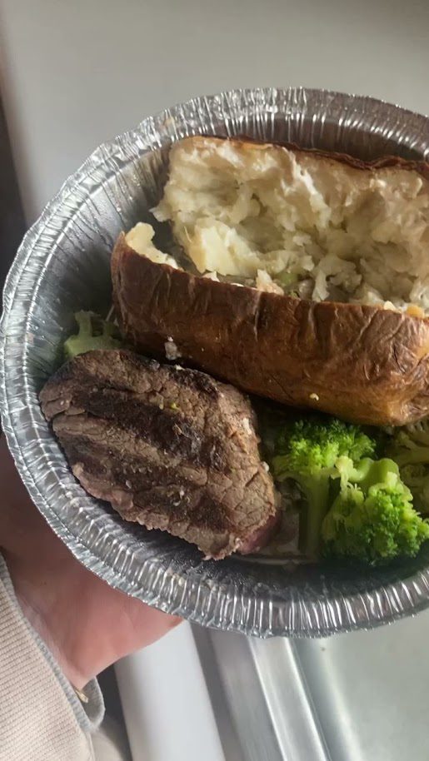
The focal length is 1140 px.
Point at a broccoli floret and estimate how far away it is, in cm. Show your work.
Position in the image: (318, 468)
Edges: (301, 549), (328, 418)
Apparent size = √((328 − 301)² + (549 − 418)²) = 134 px
Real size ≈ 4.9 cm
Distance from the camera = focal length × real size ÷ apparent size = 1140 × 4.9 ÷ 134 = 41.7 cm
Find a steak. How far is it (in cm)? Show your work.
Position in the image: (165, 448)
Edges: (58, 371), (275, 528)
Apparent size = √((275 − 58)² + (528 − 371)²) = 268 px
Real size ≈ 9.4 cm
Distance from the camera = focal length × real size ÷ apparent size = 1140 × 9.4 ÷ 268 = 40.0 cm
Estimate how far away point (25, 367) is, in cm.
43.0
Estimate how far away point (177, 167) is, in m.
0.428
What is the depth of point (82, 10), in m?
0.508
